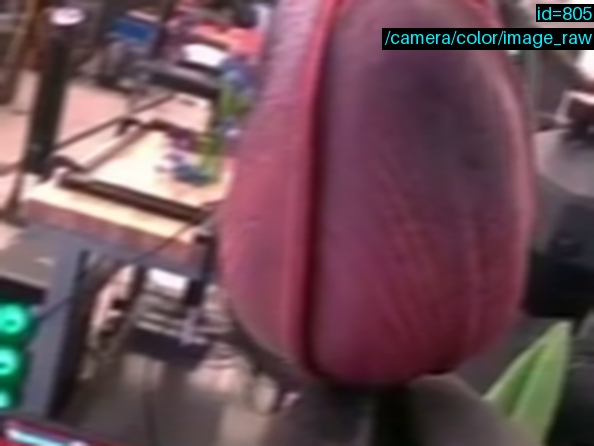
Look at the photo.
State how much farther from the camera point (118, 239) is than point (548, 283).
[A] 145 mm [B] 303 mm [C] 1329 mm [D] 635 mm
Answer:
C
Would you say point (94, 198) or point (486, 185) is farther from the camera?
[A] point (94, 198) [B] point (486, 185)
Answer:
A
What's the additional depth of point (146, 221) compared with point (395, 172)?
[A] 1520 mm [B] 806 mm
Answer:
A
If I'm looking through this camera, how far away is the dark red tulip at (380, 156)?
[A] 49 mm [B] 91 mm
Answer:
B
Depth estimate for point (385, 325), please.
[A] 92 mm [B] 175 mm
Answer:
A
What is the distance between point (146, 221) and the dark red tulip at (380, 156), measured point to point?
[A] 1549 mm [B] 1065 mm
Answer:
A
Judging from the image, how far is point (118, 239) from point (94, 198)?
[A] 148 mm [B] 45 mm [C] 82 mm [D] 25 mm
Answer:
A
